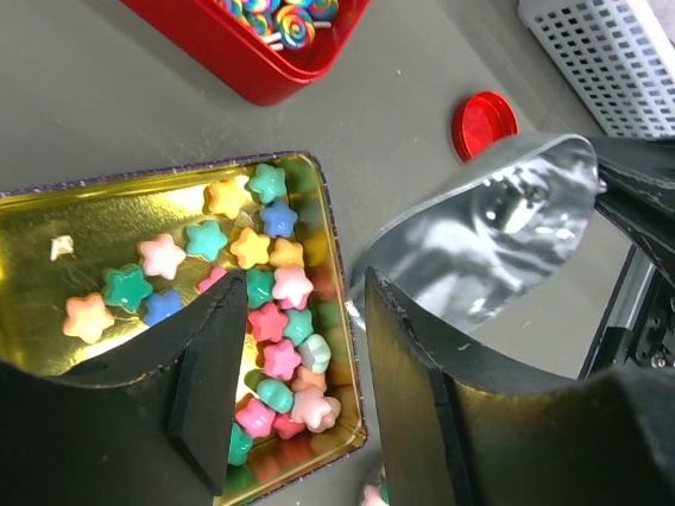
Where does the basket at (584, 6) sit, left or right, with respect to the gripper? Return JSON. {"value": "right"}
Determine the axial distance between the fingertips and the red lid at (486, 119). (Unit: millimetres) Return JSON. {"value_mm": 234}
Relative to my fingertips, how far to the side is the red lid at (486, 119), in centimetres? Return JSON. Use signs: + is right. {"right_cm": 15.2}
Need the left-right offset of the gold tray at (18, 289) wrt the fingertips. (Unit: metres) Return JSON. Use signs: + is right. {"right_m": -0.141}
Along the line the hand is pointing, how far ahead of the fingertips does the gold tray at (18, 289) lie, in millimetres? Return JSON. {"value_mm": 39}
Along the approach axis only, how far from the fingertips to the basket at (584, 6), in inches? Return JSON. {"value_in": 10.6}
